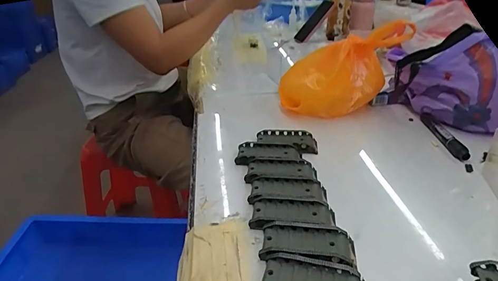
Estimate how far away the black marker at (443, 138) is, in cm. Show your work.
Edges: (421, 113), (468, 160)
Actual size across the line of sight ≈ 10.8 cm
Size in the image = √((468 − 421)² + (160 − 113)²) = 66 px
Focal length ≈ 350 px
Depth = focal length × actual size ÷ size in the image = 350 × 10.8 ÷ 66 = 57.3 cm
